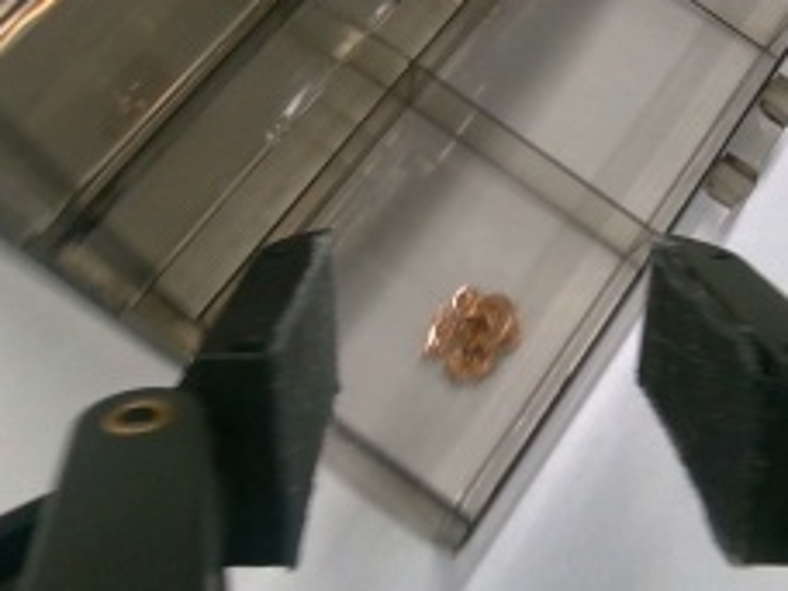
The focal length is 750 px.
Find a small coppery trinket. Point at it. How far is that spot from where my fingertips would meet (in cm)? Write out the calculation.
Where the fingertips would meet: at (475, 278), depth ≈ 10.8 cm
Small coppery trinket: at (475, 330), depth ≈ 17.0 cm
Ahead = object depth − fingertip depth = 17.0 − 10.8 = 6.2 cm
Right of the fingertips ≈ 0.3 cm
Down from the fingertips ≈ 0.9 cm
Straight-line distance = √(ahead² + right² + down²) = √(6.2² + 0.3² + 0.9²) = 6.3 cm
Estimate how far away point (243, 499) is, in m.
0.08
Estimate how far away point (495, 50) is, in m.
0.19
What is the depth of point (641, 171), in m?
0.18
